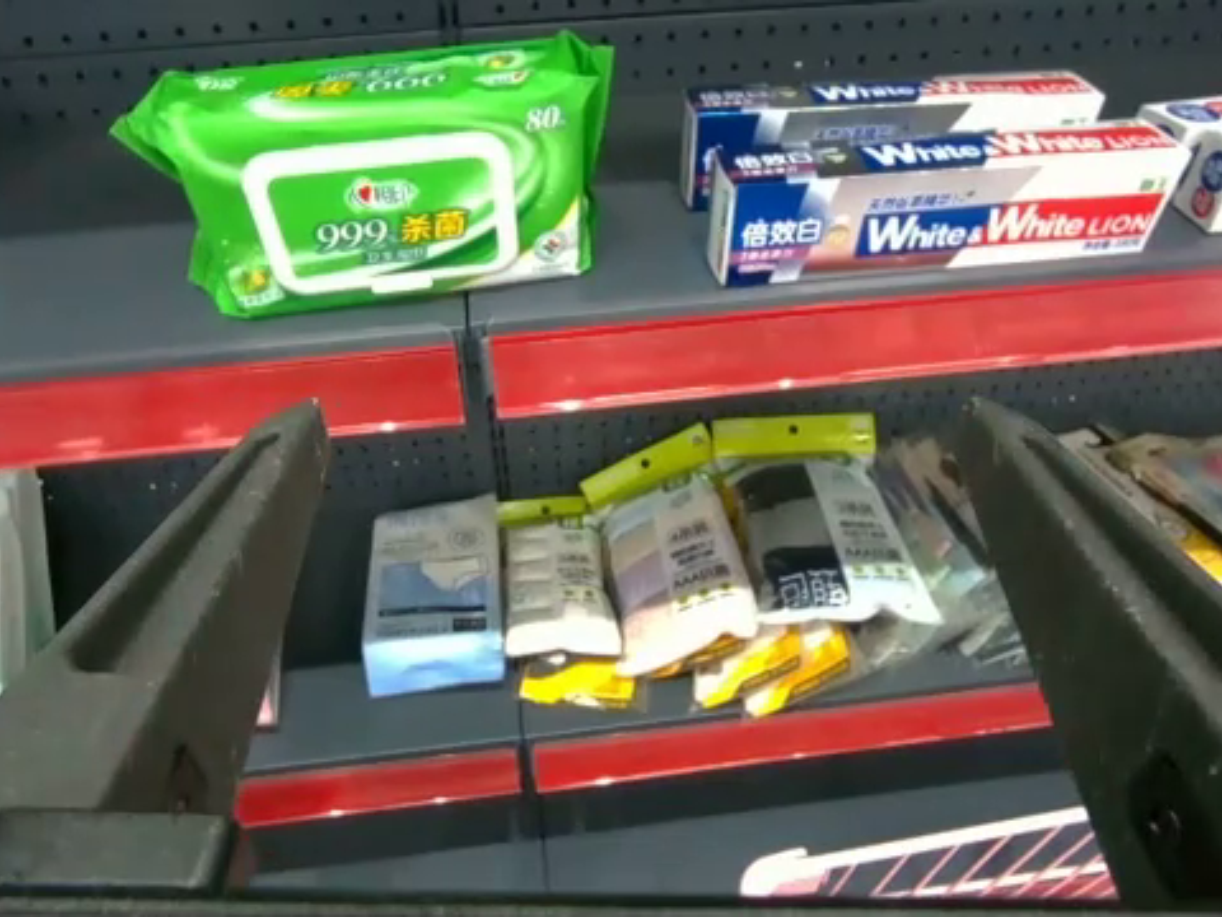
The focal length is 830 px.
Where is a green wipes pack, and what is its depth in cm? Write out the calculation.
Pixel: (372, 166)
Edges: (186, 197), (596, 157)
Size in pixels = √((596 − 186)² + (197 − 157)²) = 412 px
Physical size ≈ 18.9 cm
Distance = focal length × physical size / size in pixels = 830 × 18.9 / 412 = 38.1 cm
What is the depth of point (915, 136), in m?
0.483
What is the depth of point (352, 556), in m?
0.867
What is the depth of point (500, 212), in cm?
40.1
